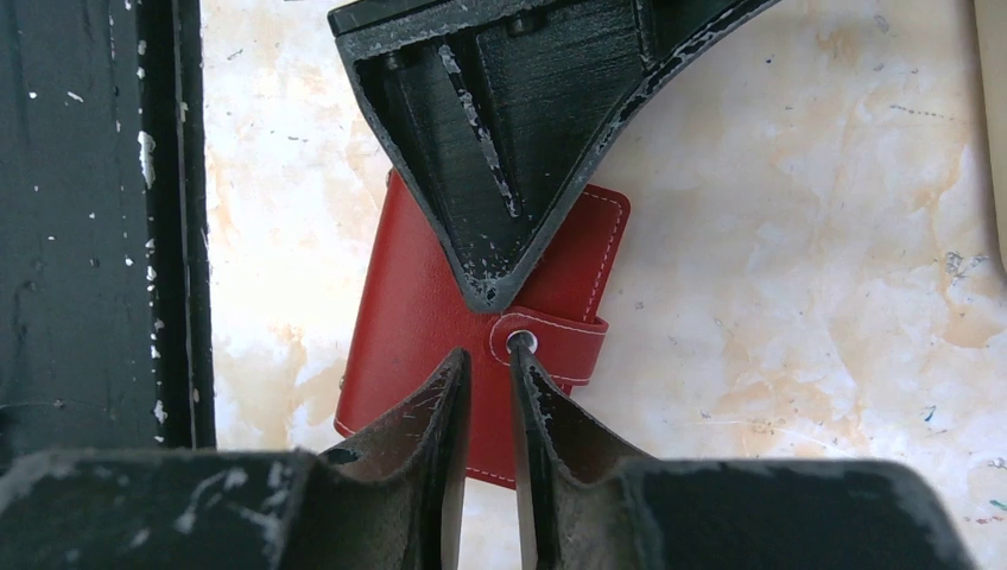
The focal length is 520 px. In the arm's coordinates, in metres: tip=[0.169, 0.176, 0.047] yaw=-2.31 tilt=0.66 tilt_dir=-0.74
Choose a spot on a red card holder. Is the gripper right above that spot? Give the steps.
Red card holder: at (417, 321)
Going straight down, the gripper lands at: (490, 344)
Error right in the picture ≈ -0.024 m
Error up in the picture ≈ 0.006 m
Picture right, in the arm's axes = (cos(yaw), sin(yaw)) = (cos(-2.31), sin(-2.31)) = (-0.674, -0.739)
Picture up, in the arm's axes = (-sin(yaw), cos(yaw)) = (0.739, -0.674)
Move = error right × picture right + error up × picture up = -0.024 × (-0.674, -0.739) + 0.006 × (0.739, -0.674) = (0.021, 0.014) m
New position = tip + move = (0.169, 0.176) + (0.021, 0.014) = (0.190, 0.190) m
Length of the move = √(0.021² + 0.014²) = 0.025 m
Lined up (within 0.02 m)? 0.025 ≥ 0.02, so no
